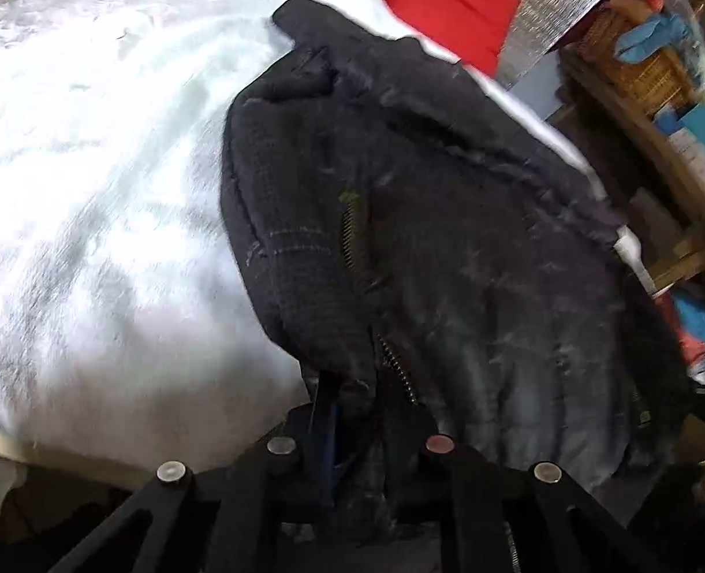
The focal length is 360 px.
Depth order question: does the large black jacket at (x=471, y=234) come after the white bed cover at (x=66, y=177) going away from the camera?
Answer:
yes
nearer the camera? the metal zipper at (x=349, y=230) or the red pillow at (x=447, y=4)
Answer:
the metal zipper
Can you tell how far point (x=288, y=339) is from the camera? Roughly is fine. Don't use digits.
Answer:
five inches
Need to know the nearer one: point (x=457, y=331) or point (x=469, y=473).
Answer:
point (x=469, y=473)
